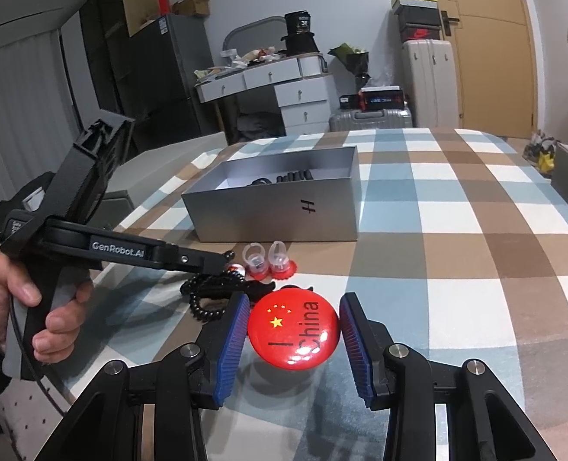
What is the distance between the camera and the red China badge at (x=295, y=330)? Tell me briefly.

Close to 11.0 cm.

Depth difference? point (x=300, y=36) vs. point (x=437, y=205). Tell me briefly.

Point (x=300, y=36) is 111.0 cm farther back.

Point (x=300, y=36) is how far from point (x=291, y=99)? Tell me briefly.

44.9 cm or so.

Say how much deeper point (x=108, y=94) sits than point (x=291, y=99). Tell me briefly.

Around 42.7 cm deeper.

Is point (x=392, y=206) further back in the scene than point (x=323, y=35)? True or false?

False

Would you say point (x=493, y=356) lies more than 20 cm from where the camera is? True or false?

False

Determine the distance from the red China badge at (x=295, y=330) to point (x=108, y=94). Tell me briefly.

Around 298.4 cm.

